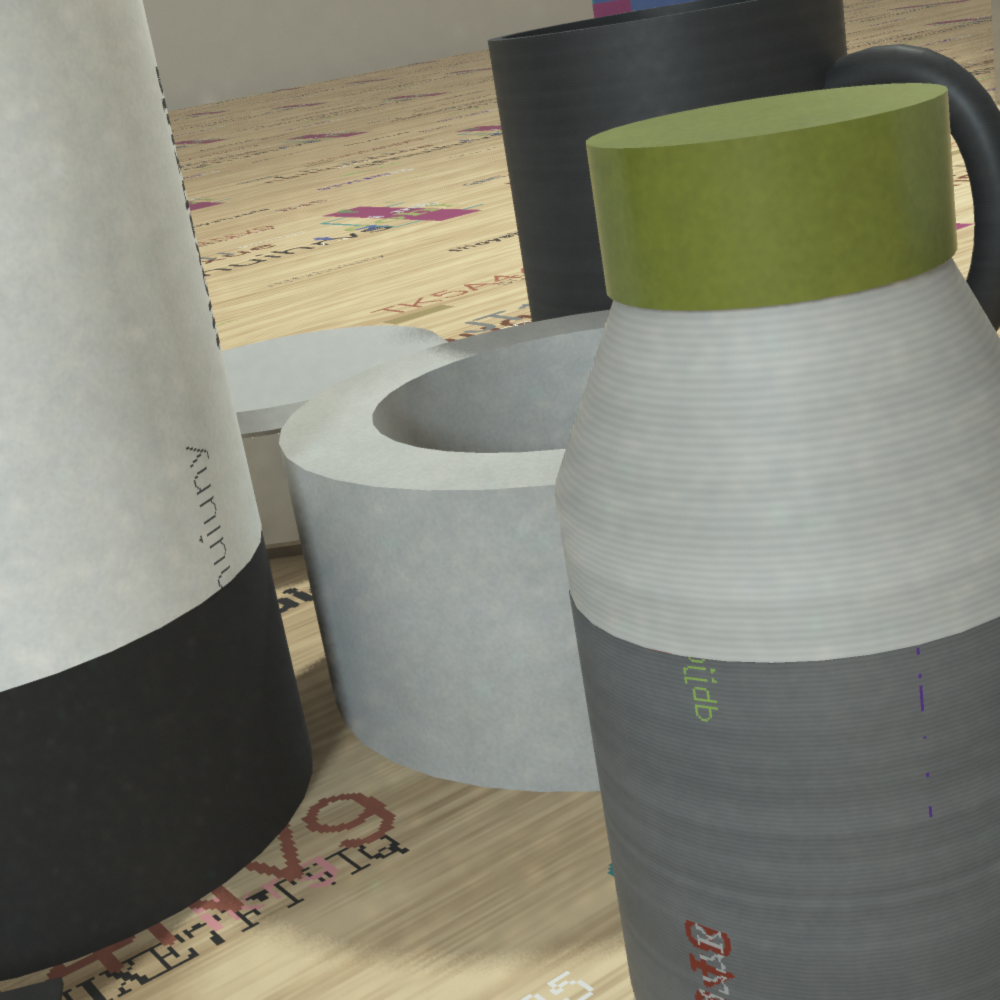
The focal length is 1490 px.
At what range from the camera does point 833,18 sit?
0.988 ft

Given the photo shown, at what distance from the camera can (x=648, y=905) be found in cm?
13.7

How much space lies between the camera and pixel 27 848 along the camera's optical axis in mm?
193

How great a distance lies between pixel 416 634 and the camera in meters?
0.221

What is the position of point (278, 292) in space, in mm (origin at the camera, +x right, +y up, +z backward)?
(-101, 95, -680)

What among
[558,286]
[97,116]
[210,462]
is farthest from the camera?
[558,286]

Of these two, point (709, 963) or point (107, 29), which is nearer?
point (709, 963)

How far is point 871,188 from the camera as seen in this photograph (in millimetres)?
113

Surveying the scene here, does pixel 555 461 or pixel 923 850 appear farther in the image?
pixel 555 461

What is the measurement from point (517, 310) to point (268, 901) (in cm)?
37.4

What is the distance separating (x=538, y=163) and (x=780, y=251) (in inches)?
7.93

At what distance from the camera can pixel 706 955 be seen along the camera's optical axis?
5.22 inches

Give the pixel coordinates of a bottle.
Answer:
[792, 554]

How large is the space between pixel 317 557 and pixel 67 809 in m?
0.060

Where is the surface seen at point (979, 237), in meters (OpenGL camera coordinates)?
(0.095, 0.052, -0.294)

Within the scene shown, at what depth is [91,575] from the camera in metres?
0.190

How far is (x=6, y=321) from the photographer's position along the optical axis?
178 mm

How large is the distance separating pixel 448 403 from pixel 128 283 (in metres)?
0.099
